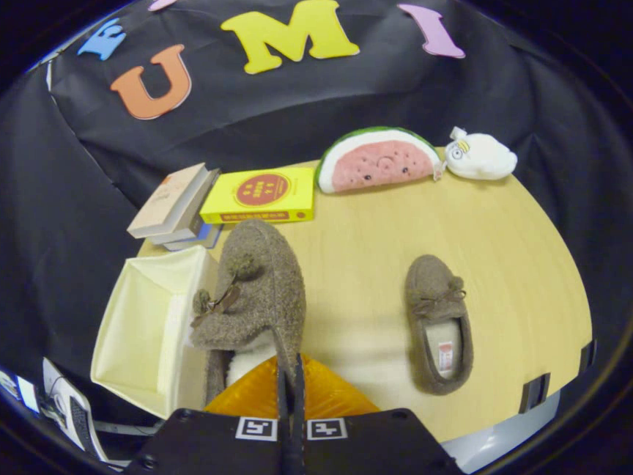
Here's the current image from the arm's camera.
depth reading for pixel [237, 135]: 72.6 centimetres
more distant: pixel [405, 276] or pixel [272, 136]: Pixel [272, 136]
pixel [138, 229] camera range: 47.7 centimetres
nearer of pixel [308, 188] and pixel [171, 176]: Pixel [308, 188]
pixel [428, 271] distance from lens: 31.7 centimetres
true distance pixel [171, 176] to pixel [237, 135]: 28.0 centimetres
